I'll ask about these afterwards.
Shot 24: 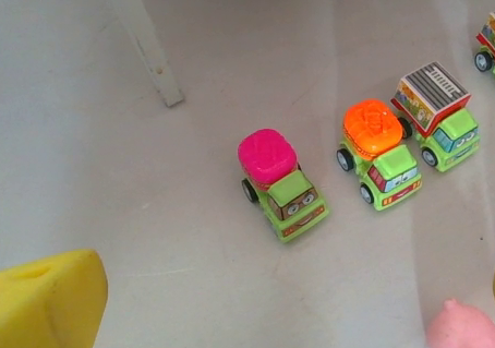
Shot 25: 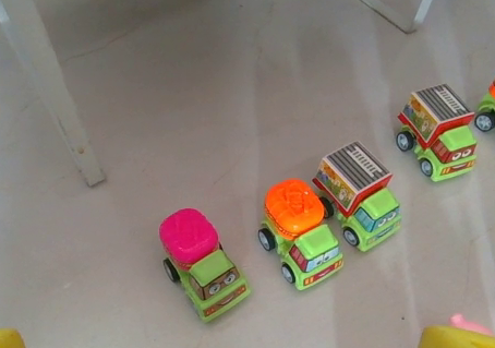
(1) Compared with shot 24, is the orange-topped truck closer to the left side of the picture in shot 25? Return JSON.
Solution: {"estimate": "yes"}
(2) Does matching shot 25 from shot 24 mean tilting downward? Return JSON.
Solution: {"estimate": "no"}
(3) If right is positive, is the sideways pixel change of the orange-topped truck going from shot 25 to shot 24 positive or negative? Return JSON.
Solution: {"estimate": "positive"}
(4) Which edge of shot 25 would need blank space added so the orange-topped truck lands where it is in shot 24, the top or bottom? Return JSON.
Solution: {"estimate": "bottom"}
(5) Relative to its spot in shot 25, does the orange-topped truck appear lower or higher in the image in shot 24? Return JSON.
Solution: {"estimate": "higher"}
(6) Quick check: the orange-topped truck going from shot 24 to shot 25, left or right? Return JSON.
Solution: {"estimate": "left"}
